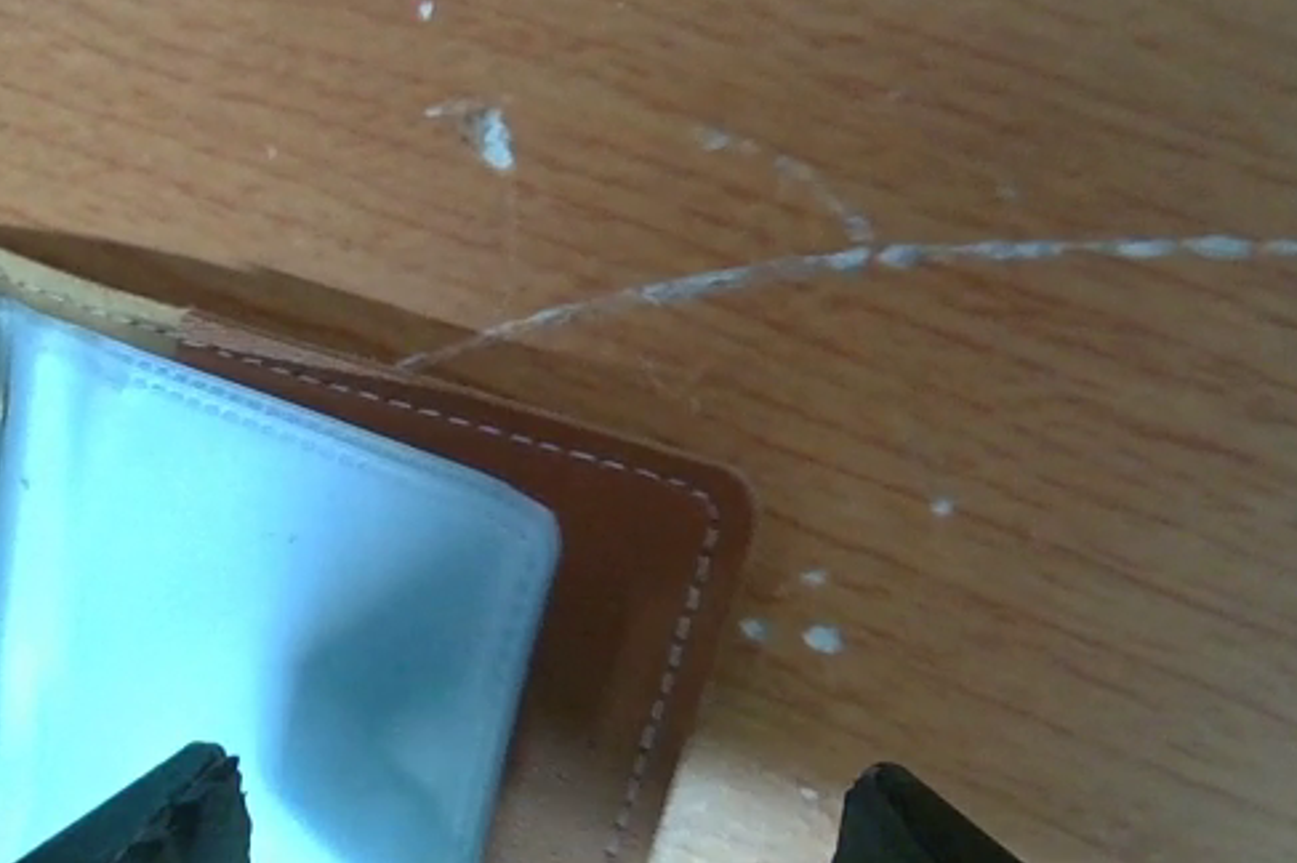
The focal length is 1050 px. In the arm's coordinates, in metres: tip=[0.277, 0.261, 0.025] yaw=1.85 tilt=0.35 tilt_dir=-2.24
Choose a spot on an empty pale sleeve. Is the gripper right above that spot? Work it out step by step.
Empty pale sleeve: pixel (219, 661)
Spot straight below the gripper: (581, 728)
Gap right in the picture ≈ -0.036 m
Gap up in the picture ≈ 0.008 m
Picture right, in the arm's axes = (cos(yaw), sin(yaw)) = (cos(1.85), sin(1.85)) = (-0.276, 0.961)
Picture up, in the arm's axes = (-sin(yaw), cos(yaw)) = (-0.961, -0.276)
Move = gap right × picture right + gap up × picture up = -0.036 × (-0.276, 0.961) + 0.008 × (-0.961, -0.276) = (0.002, -0.037) m
Goal = tip + move = (0.277, 0.261) + (0.002, -0.037) = (0.279, 0.224) m
Length of the move = √(0.002² + (-0.037)²) = 0.037 m
Lined up (within 0.02 m)? 0.037 ≥ 0.02, so no
